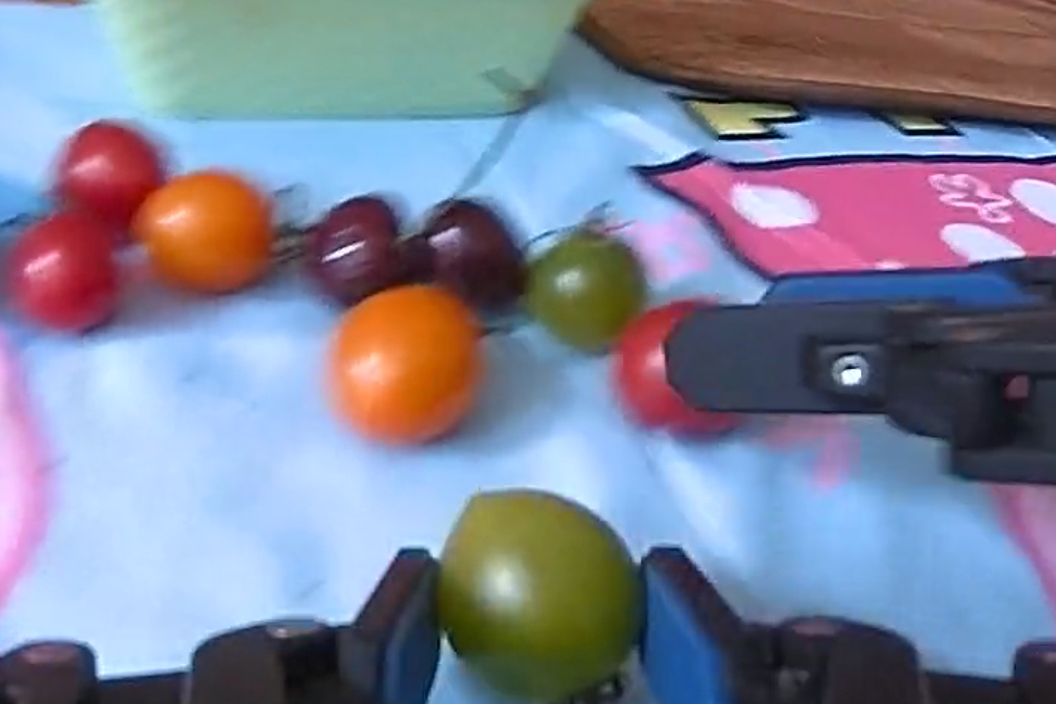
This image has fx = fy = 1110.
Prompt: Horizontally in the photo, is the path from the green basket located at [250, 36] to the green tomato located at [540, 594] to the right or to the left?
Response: right

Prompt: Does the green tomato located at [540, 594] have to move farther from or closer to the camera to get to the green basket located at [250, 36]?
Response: farther

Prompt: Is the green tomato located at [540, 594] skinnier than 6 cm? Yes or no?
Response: yes

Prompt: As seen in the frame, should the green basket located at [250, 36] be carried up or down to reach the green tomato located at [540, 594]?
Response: down

